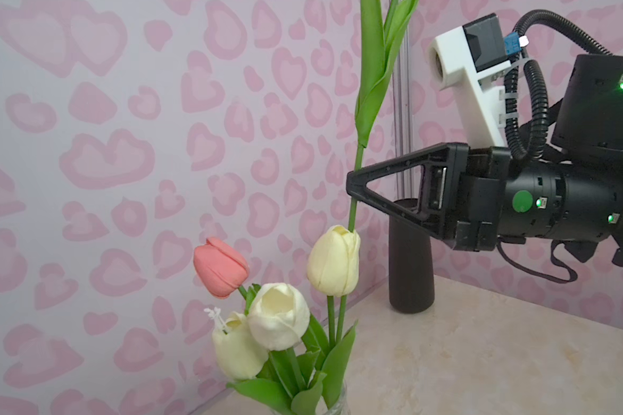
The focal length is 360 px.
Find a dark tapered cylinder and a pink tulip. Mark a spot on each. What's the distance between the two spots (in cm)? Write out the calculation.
Dark tapered cylinder: at (410, 264), depth ≈ 71.2 cm
Pink tulip: at (223, 269), depth ≈ 28.8 cm
Gap in the image plane ≈ 20.7 cm
Depth gap = 71.2 − 28.8 = 42.4 cm
Distance = √(gap in the image plane² + depth gap²) = √(20.7² + 42.4²) = 47.2 cm
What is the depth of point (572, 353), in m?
0.605
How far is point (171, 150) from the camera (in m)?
0.500
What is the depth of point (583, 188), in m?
0.262
